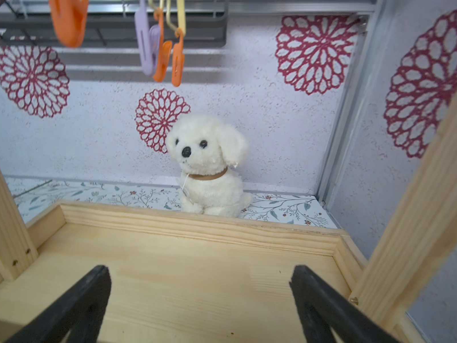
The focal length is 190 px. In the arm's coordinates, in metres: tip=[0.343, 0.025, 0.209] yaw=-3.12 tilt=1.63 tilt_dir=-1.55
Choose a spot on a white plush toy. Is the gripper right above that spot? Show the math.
White plush toy: pixel (206, 144)
Spot straight below the gripper: below the image
Offset right in the image: about 0.008 m
Offset up in the image: about 0.262 m
Image right, in the arm's axes = (cos(yaw), sin(yaw)) = (cos(-3.12), sin(-3.12)) = (-1.000, -0.022)
Image up, in the arm's axes = (-sin(yaw), cos(yaw)) = (0.022, -1.000)
Move = offset right * image right + offset up * image up = 0.008 * (-1.000, -0.022) + 0.262 * (0.022, -1.000) = (-0.002, -0.262) m
Goal = tip + move = (0.343, 0.025) + (-0.002, -0.262) = (0.341, -0.237) m
Length of the move = sqrt((-0.002)^2 + (-0.262)^2) = 0.262 m
Lined up (within 0.02 m)? 0.262 >= 0.02, so no
